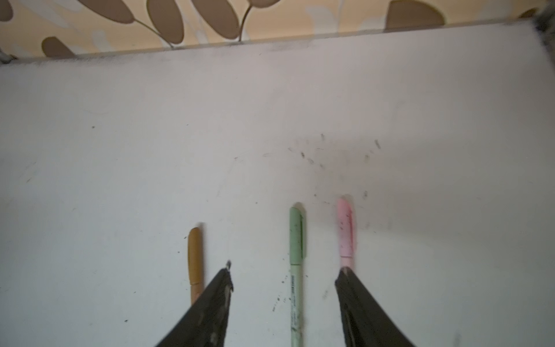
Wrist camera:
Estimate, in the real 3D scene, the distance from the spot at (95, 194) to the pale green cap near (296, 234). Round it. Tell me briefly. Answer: Looks like 31 cm.
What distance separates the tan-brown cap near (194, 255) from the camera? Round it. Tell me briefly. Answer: Depth: 24 cm.
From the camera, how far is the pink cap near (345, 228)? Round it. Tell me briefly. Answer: 21 cm from the camera.
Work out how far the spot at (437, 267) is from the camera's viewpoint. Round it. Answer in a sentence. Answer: The spot at (437, 267) sits about 20 cm away.
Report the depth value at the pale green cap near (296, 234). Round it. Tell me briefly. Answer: 22 cm or so.
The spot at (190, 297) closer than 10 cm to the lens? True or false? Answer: true
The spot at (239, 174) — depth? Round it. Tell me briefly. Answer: About 27 cm.
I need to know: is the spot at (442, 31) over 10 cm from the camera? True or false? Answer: true
